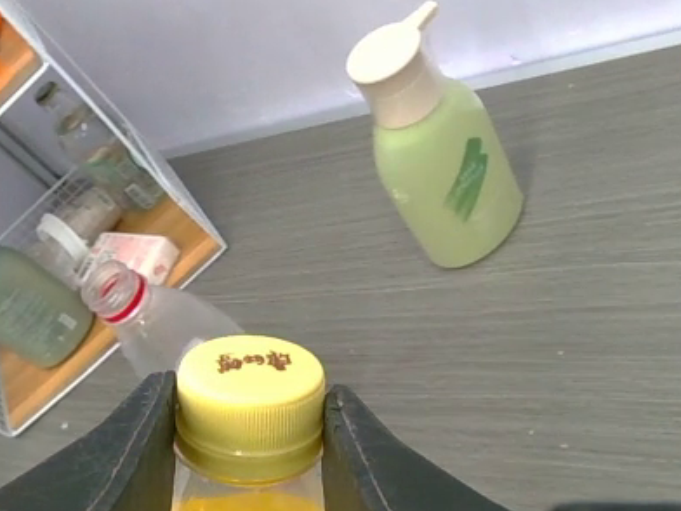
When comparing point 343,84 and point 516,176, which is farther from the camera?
point 343,84

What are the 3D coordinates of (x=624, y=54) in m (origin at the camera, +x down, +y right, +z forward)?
(-0.162, 0.230, 0.600)

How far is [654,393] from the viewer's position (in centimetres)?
41.4

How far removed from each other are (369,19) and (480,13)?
0.327ft

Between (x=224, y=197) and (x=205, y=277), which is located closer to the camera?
(x=205, y=277)

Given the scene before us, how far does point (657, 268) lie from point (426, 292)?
156 millimetres

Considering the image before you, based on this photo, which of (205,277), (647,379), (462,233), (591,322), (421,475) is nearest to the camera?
(421,475)

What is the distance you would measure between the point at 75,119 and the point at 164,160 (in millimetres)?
131

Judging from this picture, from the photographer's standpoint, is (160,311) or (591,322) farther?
(591,322)

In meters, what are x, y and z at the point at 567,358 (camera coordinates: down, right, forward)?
(0.067, 0.144, 0.450)

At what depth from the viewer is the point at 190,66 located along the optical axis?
752mm

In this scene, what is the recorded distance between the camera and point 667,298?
44.6cm

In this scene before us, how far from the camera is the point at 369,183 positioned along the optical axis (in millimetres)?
635

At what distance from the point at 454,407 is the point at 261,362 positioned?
0.354 metres

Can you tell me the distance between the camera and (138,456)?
0.311 ft

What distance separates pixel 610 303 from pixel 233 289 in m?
0.325

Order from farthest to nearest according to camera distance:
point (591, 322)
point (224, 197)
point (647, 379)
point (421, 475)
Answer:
point (224, 197) > point (591, 322) > point (647, 379) > point (421, 475)

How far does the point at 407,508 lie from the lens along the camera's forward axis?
0.079 metres

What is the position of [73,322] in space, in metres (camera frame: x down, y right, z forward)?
(0.067, -0.269, 0.659)

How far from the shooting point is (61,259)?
2.301 ft

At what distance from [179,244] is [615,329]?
423 mm

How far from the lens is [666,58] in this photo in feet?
1.855

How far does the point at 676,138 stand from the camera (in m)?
0.515
